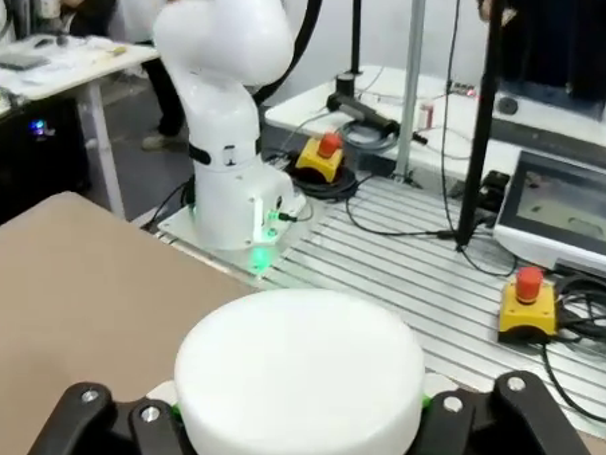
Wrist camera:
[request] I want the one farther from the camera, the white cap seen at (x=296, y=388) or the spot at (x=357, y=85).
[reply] the spot at (x=357, y=85)
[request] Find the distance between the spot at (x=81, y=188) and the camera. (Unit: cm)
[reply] 261.2 cm
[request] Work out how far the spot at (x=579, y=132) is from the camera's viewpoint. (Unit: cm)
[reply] 114.1 cm
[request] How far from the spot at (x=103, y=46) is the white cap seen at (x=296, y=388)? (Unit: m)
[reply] 2.256 m
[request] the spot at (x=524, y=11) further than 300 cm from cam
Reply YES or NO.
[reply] NO
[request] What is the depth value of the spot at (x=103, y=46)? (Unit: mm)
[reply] 1976 mm
